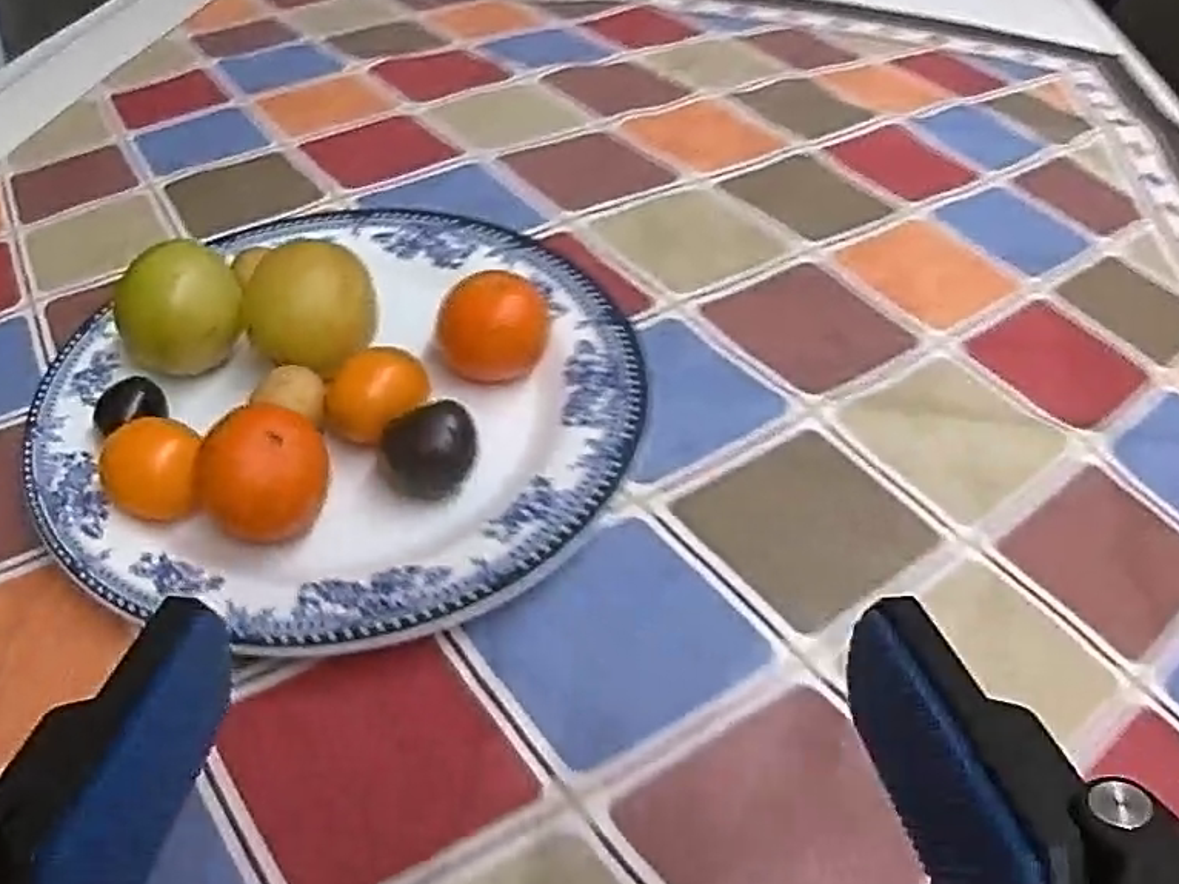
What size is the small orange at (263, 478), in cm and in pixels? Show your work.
True span ≈ 4.1 cm
Endpoints: (263, 404), (263, 542)
Span in pixels = 542 - 404 = 138 px
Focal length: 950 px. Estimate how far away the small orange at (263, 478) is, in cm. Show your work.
Distance from the camera = focal length * true span / span in pixels = 950 * 4.1 / 138 = 28.2 cm
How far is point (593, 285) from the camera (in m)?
0.363
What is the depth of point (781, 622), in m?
0.260
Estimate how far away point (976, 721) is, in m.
0.086
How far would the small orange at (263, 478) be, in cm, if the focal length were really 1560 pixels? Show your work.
Distance from the camera = focal length * true span / span in pixels = 1560 * 4.1 / 138 = 46.3 cm
